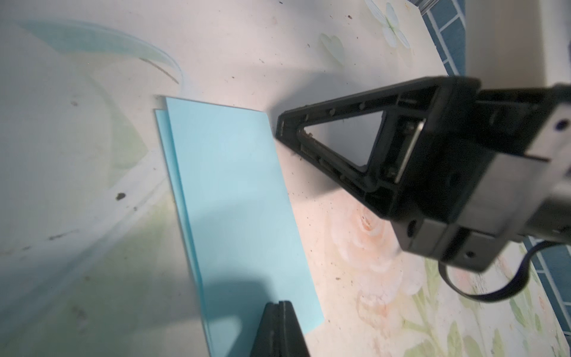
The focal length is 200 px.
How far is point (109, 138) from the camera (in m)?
0.083
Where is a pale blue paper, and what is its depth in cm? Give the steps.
Location: (248, 249)
Edge pixels: (190, 230), (291, 207)
Size in the image = √((291 - 190)² + (230 - 207)²) = 104 px
Real size ≈ 5.6 cm
Depth = focal length × real size / size in the image = 200 × 5.6 / 104 = 10.8 cm
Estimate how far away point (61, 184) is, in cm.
7.3
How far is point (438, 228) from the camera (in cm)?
7.5
